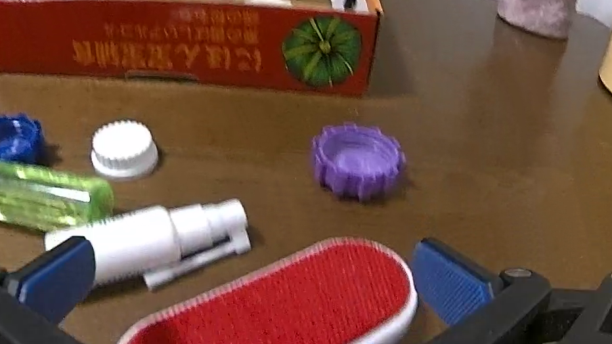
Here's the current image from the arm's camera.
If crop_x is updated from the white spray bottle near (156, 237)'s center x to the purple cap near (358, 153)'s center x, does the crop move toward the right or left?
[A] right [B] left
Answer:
[A] right
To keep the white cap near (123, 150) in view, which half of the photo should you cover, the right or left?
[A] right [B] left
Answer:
[A] right
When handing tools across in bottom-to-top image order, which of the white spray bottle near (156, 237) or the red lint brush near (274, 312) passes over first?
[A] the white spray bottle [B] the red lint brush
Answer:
[B] the red lint brush
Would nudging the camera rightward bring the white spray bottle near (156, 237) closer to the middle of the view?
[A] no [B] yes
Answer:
[A] no
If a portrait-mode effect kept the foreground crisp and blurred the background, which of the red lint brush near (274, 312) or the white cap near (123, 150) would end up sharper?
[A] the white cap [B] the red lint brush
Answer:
[B] the red lint brush
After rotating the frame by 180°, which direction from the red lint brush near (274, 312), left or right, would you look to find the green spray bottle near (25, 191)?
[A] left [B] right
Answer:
[B] right
